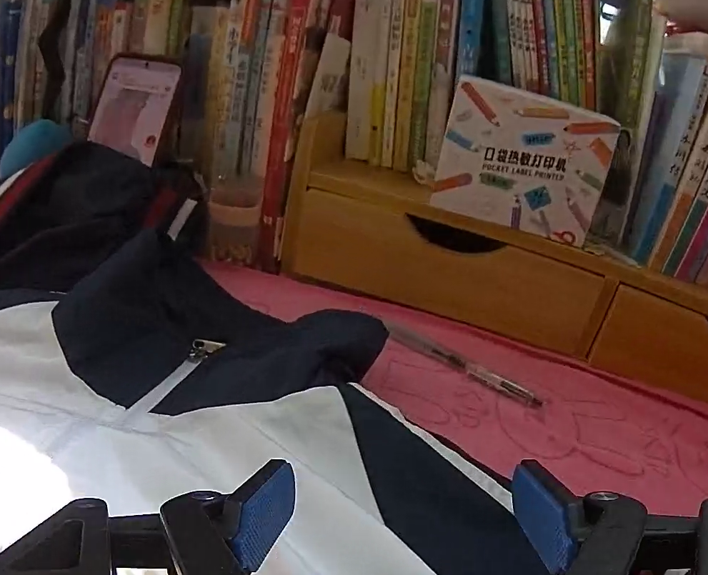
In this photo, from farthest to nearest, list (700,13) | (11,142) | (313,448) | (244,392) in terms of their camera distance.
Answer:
1. (11,142)
2. (700,13)
3. (244,392)
4. (313,448)

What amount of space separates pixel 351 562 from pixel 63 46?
487mm

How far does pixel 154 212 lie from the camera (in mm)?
391

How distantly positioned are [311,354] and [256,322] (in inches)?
3.36

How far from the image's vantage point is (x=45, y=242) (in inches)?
13.60

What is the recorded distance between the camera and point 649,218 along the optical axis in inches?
14.33

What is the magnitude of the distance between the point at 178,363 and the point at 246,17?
27.8 cm

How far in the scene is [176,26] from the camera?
0.41 m

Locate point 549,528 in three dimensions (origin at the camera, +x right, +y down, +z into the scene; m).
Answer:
(0.036, 0.045, 0.088)

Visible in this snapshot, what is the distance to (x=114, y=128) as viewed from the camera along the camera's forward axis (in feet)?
1.37

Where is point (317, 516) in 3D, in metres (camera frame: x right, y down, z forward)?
(-0.016, 0.091, 0.201)

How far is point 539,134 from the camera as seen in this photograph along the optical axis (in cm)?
33.9

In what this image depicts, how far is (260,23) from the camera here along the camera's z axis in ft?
1.30

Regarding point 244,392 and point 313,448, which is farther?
point 244,392

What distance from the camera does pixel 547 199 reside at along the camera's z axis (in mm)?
356

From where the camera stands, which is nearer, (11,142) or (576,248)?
(576,248)

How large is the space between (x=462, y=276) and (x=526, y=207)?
7.1cm

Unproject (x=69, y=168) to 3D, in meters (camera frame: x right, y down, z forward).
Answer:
(-0.234, -0.101, 0.388)

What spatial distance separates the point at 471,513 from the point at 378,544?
0.05 metres

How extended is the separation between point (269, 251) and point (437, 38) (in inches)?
8.71

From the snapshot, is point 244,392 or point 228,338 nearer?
point 244,392

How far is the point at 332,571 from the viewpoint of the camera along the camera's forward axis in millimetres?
183

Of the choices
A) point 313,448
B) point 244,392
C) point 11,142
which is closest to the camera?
point 313,448
